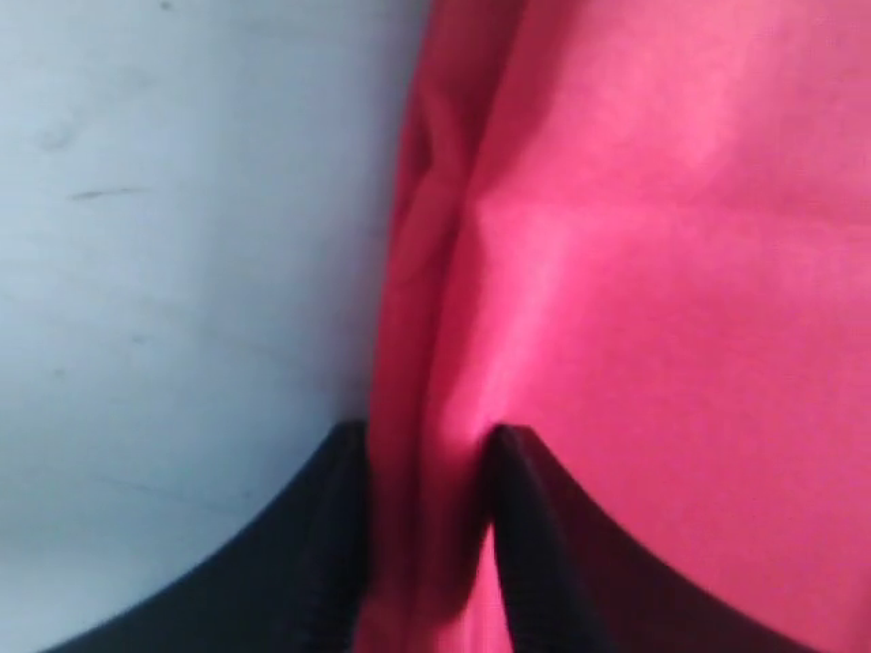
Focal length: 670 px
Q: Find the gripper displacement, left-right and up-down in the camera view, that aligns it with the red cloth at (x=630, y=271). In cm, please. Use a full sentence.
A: In the plane at right angles to the fingers, the tool must move to align with the red cloth by 3.5 centimetres to the right and 3.2 centimetres up.
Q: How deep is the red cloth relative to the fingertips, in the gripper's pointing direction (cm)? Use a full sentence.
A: The forward offset of the red cloth from the gripper's fingertips along the approach axis is 1.8 centimetres.
